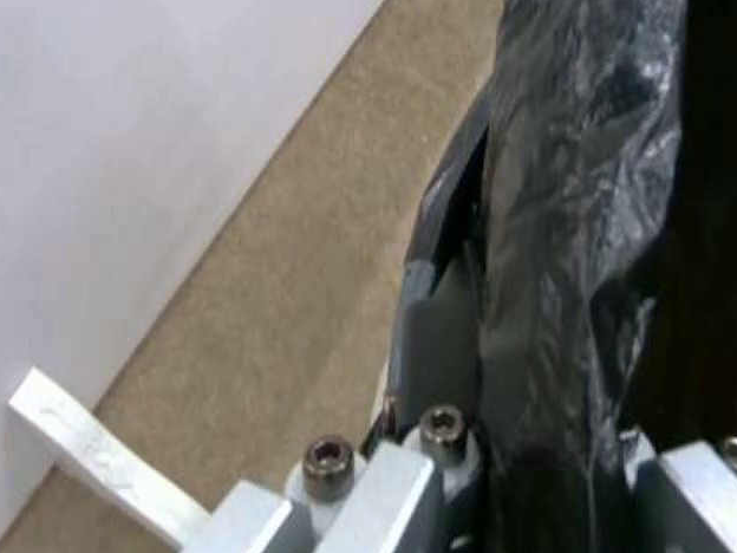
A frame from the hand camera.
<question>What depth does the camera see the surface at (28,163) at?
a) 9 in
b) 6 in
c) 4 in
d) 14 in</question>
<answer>d) 14 in</answer>
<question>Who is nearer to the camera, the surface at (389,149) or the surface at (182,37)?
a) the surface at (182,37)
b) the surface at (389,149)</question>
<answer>a) the surface at (182,37)</answer>
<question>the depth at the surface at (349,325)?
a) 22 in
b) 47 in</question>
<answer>a) 22 in</answer>
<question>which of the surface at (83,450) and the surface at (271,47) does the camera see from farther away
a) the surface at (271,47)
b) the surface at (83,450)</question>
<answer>a) the surface at (271,47)</answer>
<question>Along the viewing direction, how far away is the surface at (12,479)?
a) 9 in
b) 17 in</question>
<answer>b) 17 in</answer>
